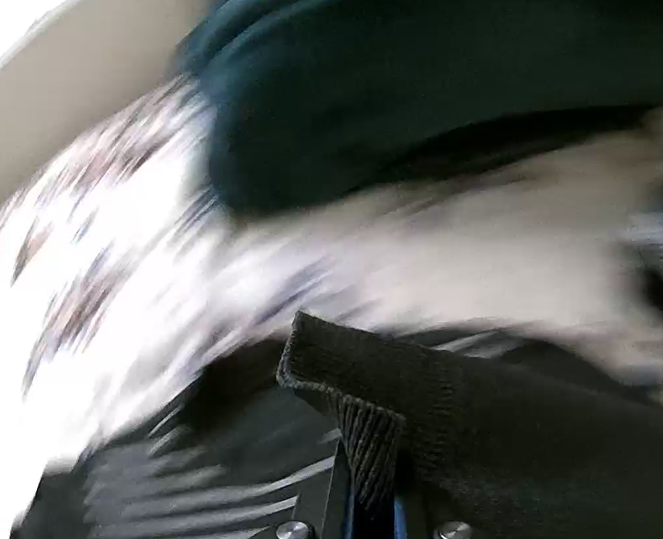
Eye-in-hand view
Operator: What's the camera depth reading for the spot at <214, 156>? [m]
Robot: Roughly 0.411 meters.
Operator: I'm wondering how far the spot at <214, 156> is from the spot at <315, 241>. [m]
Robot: Roughly 0.161 meters.
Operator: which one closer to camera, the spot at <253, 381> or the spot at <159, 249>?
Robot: The spot at <253, 381>.
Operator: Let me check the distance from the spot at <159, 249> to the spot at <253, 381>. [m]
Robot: Roughly 0.239 meters.
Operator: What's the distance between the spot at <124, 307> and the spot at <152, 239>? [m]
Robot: Roughly 0.097 meters.
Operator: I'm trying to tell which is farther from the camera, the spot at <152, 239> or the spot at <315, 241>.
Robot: The spot at <152, 239>.
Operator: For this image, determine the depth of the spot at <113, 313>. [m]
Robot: Roughly 0.398 meters.
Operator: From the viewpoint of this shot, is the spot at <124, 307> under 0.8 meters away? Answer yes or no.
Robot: Yes.
